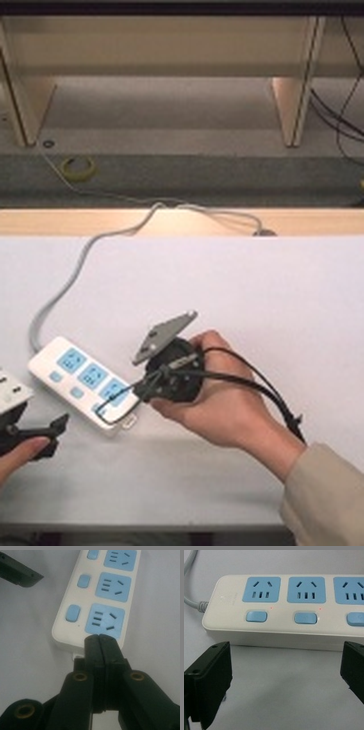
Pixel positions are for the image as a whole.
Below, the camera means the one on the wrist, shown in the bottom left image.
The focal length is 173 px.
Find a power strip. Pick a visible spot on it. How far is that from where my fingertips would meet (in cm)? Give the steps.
Where the fingertips would meet: pixel (96, 650), depth ~ 11.2 cm
Power strip: pixel (102, 589), depth ~ 18.4 cm
Forward = object depth - fingertip depth = 18.4 - 11.2 = 7.2 cm
Right of the fingertips ~ 1.2 cm
Down from the fingertips ~ -5.9 cm
Distance = sqrt(forward**2 + right**2 + down**2) = sqrt(7.2**2 + 1.2**2 + (-5.9)**2) = 9.4 cm
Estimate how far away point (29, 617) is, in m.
0.206
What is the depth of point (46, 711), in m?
0.061
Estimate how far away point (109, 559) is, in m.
0.199
